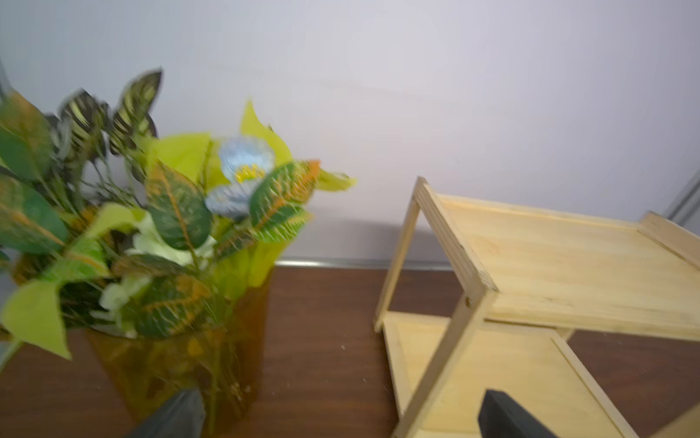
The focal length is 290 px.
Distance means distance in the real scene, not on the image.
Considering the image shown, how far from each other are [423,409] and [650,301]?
199 mm

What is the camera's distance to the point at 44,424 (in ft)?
0.887

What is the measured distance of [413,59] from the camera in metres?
0.432

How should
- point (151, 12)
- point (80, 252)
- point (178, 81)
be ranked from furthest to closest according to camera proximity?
point (178, 81), point (151, 12), point (80, 252)

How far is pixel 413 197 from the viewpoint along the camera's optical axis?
34.7 cm

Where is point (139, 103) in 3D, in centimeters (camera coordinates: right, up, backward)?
(-18.5, 9.5, -24.7)

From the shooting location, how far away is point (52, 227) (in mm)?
157

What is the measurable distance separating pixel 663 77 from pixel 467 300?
1.864 ft

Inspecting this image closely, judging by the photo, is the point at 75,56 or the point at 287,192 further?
the point at 75,56

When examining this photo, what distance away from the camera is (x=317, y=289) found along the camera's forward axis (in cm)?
48.3

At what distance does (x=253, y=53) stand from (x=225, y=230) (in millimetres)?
286

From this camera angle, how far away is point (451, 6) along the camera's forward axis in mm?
405

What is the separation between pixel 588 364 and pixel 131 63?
0.776m

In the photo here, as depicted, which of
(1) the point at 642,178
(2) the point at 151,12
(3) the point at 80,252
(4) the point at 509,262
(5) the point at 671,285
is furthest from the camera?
(1) the point at 642,178

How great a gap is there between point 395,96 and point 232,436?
460 mm

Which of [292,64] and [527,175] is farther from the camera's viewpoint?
[527,175]

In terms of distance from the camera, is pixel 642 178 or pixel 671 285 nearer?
pixel 671 285

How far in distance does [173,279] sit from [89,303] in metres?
0.054

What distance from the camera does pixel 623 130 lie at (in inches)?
21.11

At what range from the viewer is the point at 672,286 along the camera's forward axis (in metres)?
0.269

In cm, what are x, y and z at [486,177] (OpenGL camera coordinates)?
(24.7, 6.9, -54.7)

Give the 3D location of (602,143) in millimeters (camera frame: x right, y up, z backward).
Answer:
(443, 125, -544)

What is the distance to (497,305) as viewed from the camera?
20.2 centimetres
